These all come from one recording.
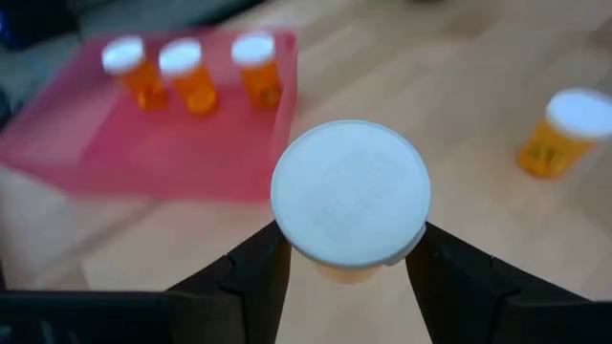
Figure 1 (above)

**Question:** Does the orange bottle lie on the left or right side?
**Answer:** left

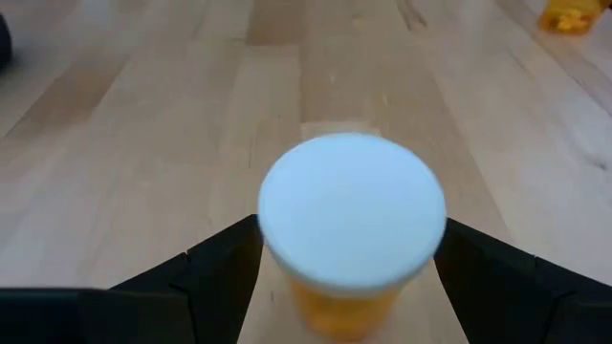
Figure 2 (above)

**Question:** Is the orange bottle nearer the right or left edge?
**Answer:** right

